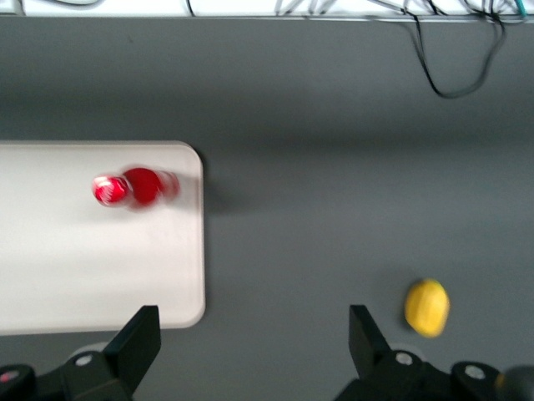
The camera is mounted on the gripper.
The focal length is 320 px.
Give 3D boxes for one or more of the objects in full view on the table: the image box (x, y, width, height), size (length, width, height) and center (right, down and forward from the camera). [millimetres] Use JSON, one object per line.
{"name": "yellow mango", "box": [405, 279, 45, 59], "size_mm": [79, 49, 50], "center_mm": [236, 157, 480]}

